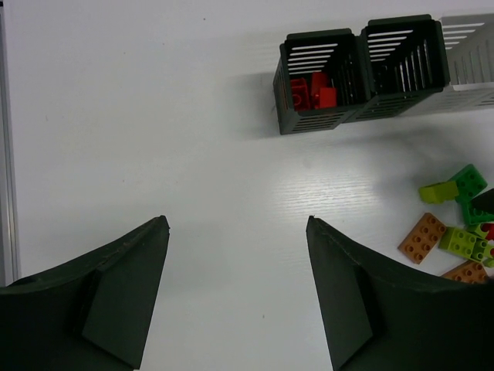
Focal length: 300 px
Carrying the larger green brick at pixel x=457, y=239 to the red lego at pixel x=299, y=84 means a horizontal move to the left in the frame.
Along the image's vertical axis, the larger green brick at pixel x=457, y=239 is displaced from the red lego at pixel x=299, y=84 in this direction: down.
